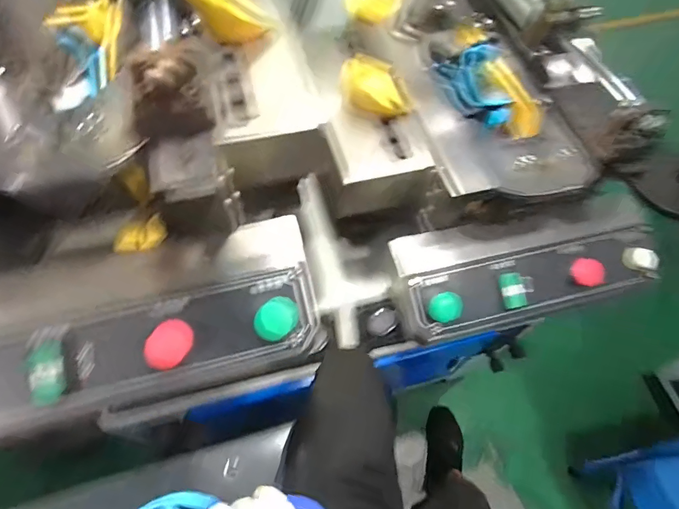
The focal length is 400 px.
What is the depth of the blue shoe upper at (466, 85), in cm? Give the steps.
Edge pixels: (464, 48), (496, 128)
Physical size ≈ 14.2 cm
Apparent size = √((496 − 464)² + (128 − 48)²) = 86 px
Depth = focal length × physical size / apparent size = 400 × 14.2 / 86 = 66.0 cm
